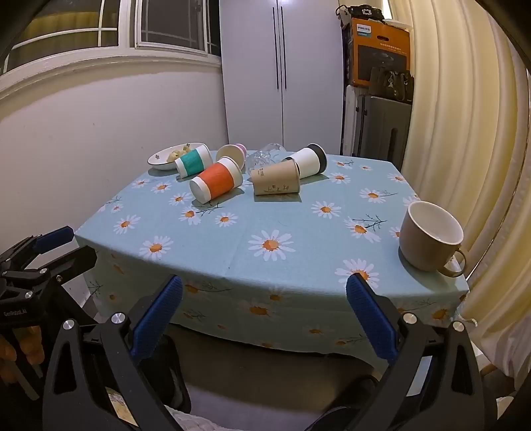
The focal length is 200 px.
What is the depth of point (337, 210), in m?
0.36
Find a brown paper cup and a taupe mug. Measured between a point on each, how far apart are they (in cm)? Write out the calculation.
Brown paper cup: at (277, 178), depth ≈ 37.3 cm
Taupe mug: at (419, 243), depth ≈ 20.2 cm
Difference across the image ≈ 20.2 cm
Depth difference = 37.3 − 20.2 = 17.1 cm
Distance = √(difference across the image² + depth difference²) = √(20.2² + 17.1²) = 26.5 cm
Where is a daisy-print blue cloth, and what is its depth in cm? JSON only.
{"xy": [264, 267], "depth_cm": 26.2}
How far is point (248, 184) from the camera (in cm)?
45.4
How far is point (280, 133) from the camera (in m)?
1.64
